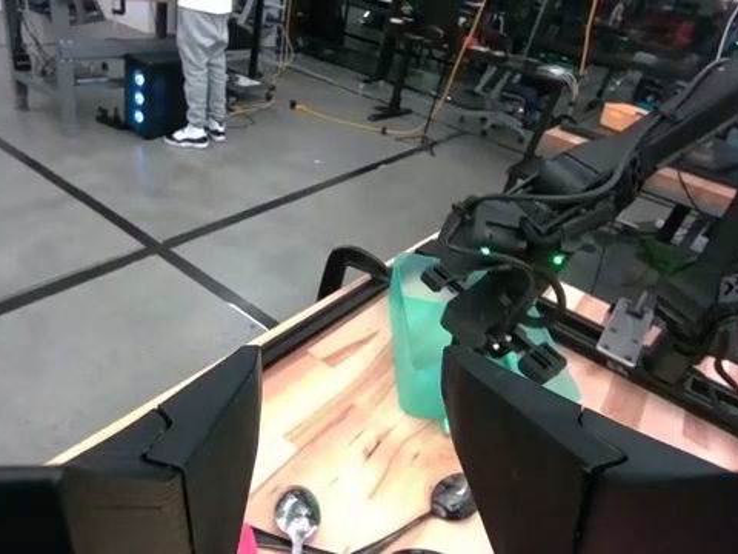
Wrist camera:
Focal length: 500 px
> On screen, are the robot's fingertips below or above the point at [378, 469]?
The robot's fingertips appear above the point at [378, 469] in the shot.
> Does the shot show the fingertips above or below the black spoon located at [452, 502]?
In the shot, the fingertips are above the black spoon located at [452, 502].
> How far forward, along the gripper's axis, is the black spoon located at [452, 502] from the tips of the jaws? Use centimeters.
Estimated 25.7 cm.
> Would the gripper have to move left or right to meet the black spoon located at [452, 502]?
Right, that's it.
